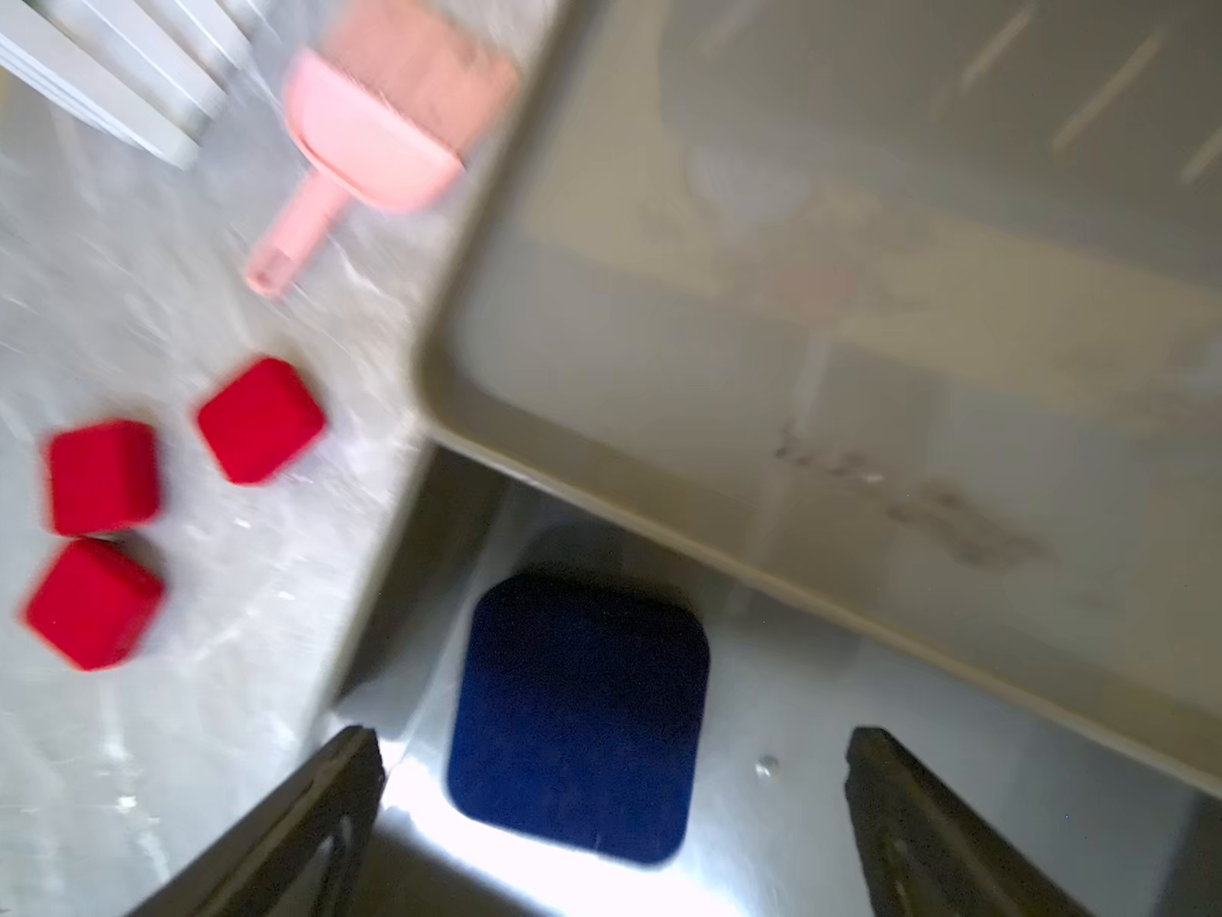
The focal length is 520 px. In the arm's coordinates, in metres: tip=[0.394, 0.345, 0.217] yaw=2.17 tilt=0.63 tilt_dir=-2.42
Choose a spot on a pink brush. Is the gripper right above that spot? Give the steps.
Pink brush: at (402, 90)
Where the gripper would land: (613, 715)
Error right in the image ≈ -0.143 m
Error up in the image ≈ 0.296 m
Image right, in the arm's axes = (cos(yaw), sin(yaw)) = (cos(2.17), sin(2.17)) = (-0.564, 0.826)
Image up, in the arm's axes = (-sin(yaw), cos(yaw)) = (-0.826, -0.564)
Move = error right · image right + error up · image up = -0.143 · (-0.564, 0.826) + 0.296 · (-0.826, -0.564) = (-0.164, -0.285) m
New position = tip + move = (0.394, 0.345) + (-0.164, -0.285) = (0.230, 0.060) m
Length of the move = √((-0.164)² + (-0.285)²) = 0.329 m
Lined up (within 0.02 m)? 0.329 ≥ 0.02, so no
